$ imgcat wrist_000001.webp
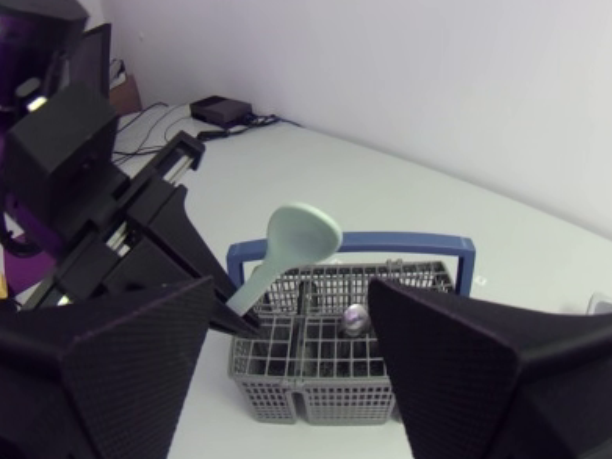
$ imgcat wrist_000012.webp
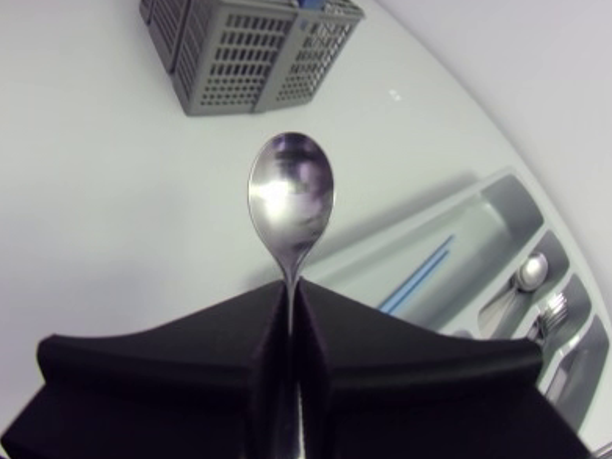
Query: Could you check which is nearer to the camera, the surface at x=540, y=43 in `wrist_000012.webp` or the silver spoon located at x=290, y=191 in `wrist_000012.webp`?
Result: the silver spoon located at x=290, y=191 in `wrist_000012.webp`
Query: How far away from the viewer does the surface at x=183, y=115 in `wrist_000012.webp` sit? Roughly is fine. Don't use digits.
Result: twenty-nine centimetres
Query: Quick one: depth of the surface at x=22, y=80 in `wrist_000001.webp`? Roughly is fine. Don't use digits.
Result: twelve centimetres
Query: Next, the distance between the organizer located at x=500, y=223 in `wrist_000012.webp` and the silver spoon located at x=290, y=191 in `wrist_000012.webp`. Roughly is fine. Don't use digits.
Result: thirty-nine centimetres
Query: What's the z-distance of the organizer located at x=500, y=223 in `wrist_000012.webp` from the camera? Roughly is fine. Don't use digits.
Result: forty-one centimetres
